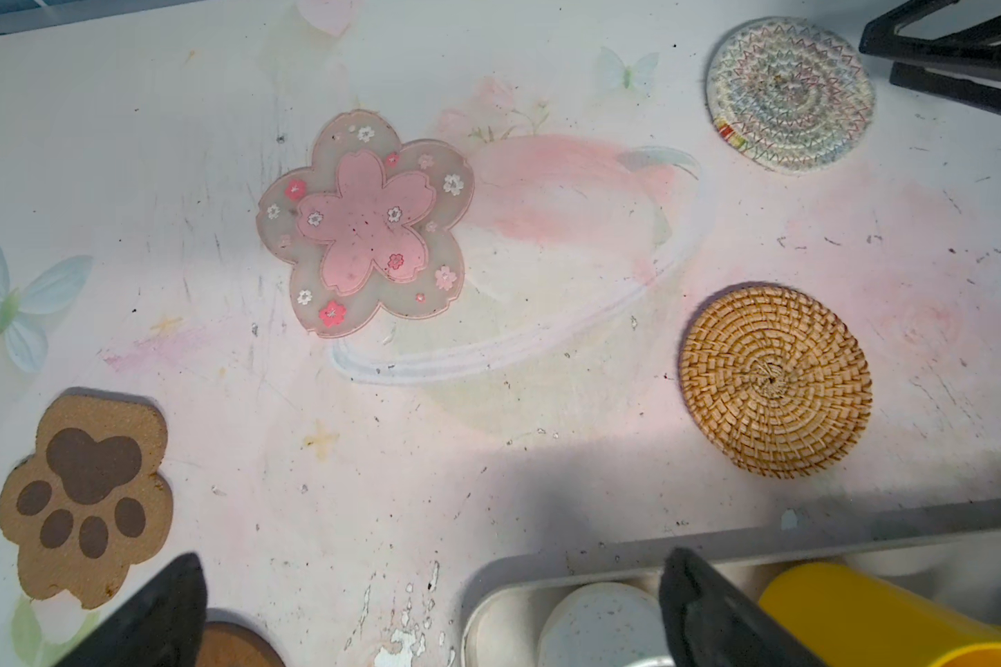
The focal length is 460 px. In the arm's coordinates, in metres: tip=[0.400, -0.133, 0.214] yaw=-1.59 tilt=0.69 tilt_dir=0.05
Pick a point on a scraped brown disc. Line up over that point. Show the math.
Scraped brown disc: pixel (238, 654)
Where the gripper would land: (453, 449)
Gap right in the image ≈ -0.128 m
Gap up in the image ≈ -0.109 m
Image right, in the arm's axes = (cos(yaw), sin(yaw)) = (cos(-1.59), sin(-1.59)) = (-0.019, -1.000)
Image up, in the arm's axes = (-sin(yaw), cos(yaw)) = (1.000, -0.019)
Move = gap right × image right + gap up × image up = -0.128 × (-0.019, -1.000) + (-0.109) × (1.000, -0.019) = (-0.107, 0.130) m
New position = tip + move = (0.400, -0.133) + (-0.107, 0.130) = (0.293, -0.003) m
Distance to move = √((-0.107)² + 0.130²) = 0.168 m
Lined up already (within 0.02 m)? 0.168 ≥ 0.02, so no
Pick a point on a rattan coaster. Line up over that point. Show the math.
Rattan coaster: pixel (773, 365)
Where the gripper would land: (453, 449)
Gap right in the image ≈ 0.197 m
Gap up in the image ≈ 0.047 m
Image right, in the arm's axes = (cos(yaw), sin(yaw)) = (cos(-1.59), sin(-1.59)) = (-0.019, -1.000)
Image up, in the arm's axes = (-sin(yaw), cos(yaw)) = (1.000, -0.019)
Move = gap right × image right + gap up × image up = 0.197 × (-0.019, -1.000) + 0.047 × (1.000, -0.019) = (0.043, -0.198) m
New position = tip + move = (0.400, -0.133) + (0.043, -0.198) = (0.443, -0.331) m
Distance to move = √(0.043² + (-0.198)²) = 0.203 m
Lined up already (within 0.02 m)? 0.203 ≥ 0.02, so no
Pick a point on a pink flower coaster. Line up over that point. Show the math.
Pink flower coaster: pixel (358, 216)
Where the gripper would land: (453, 449)
Gap right in the image ≈ -0.065 m
Gap up in the image ≈ 0.146 m
Image right, in the arm's axes = (cos(yaw), sin(yaw)) = (cos(-1.59), sin(-1.59)) = (-0.019, -1.000)
Image up, in the arm's axes = (-sin(yaw), cos(yaw)) = (1.000, -0.019)
Move = gap right × image right + gap up × image up = -0.065 × (-0.019, -1.000) + 0.146 × (1.000, -0.019) = (0.147, 0.062) m
New position = tip + move = (0.400, -0.133) + (0.147, 0.062) = (0.547, -0.071) m
Distance to move = √(0.147² + 0.062²) = 0.160 m
Lined up already (within 0.02 m)? 0.160 ≥ 0.02, so no
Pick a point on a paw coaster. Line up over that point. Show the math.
Paw coaster: pixel (86, 498)
Where the gripper would land: (453, 449)
Gap right in the image ≈ -0.241 m
Gap up in the image ≈ -0.031 m
Image right, in the arm's axes = (cos(yaw), sin(yaw)) = (cos(-1.59), sin(-1.59)) = (-0.019, -1.000)
Image up, in the arm's axes = (-sin(yaw), cos(yaw)) = (1.000, -0.019)
Move = gap right × image right + gap up × image up = -0.241 × (-0.019, -1.000) + (-0.031) × (1.000, -0.019) = (-0.026, 0.242) m
New position = tip + move = (0.400, -0.133) + (-0.026, 0.242) = (0.374, 0.109) m
Distance to move = √((-0.026)² + 0.242²) = 0.243 m
Lined up already (within 0.02 m)? 0.243 ≥ 0.02, so no
